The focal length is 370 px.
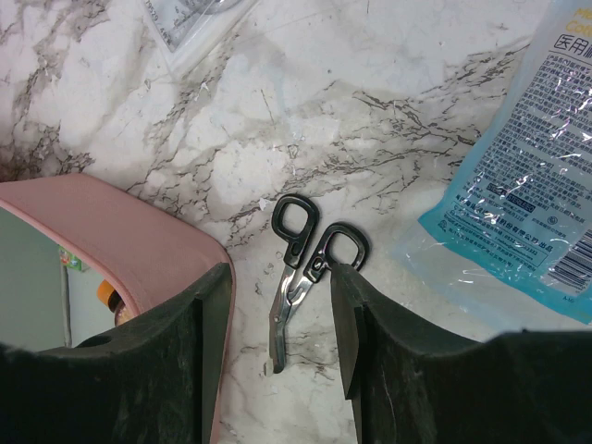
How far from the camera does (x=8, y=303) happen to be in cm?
35.3

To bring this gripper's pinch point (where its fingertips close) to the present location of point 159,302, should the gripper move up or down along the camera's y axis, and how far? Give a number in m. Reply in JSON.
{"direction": "down", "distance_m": 0.029}

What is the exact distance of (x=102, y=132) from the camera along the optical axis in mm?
317

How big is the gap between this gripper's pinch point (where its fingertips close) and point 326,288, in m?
0.097

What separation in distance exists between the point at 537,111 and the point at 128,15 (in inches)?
10.99

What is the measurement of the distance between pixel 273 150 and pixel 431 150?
0.098 metres

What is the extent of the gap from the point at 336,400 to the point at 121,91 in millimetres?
291

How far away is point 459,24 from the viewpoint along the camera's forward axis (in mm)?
169

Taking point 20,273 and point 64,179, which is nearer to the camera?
point 64,179

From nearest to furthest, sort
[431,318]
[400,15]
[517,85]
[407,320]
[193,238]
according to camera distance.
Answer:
[407,320], [517,85], [400,15], [431,318], [193,238]

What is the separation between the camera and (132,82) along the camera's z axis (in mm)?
284

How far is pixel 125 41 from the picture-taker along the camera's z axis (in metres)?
0.278

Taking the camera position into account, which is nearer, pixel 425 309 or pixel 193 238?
pixel 425 309

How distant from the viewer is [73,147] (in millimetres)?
343

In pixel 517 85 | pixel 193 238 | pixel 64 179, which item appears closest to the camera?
pixel 517 85

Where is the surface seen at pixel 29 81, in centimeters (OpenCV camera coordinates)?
(-26.4, -13.9, 35.4)

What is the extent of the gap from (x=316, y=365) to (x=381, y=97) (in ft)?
0.603

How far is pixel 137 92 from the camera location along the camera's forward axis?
284mm

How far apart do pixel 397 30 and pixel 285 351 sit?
0.220 metres

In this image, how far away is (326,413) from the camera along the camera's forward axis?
0.265 meters

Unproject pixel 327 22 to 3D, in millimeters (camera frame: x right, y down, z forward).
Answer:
(17, -111, 199)

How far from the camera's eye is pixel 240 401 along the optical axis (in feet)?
1.015

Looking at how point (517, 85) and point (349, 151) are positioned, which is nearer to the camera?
point (517, 85)

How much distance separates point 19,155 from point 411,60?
0.421 meters

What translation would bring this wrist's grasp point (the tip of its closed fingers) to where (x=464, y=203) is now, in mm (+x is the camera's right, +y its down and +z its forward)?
(86, -28, 22)

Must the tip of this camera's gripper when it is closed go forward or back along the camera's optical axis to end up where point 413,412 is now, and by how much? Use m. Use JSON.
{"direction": "back", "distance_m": 0.091}

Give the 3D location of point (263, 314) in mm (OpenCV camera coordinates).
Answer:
(-26, 68, 273)
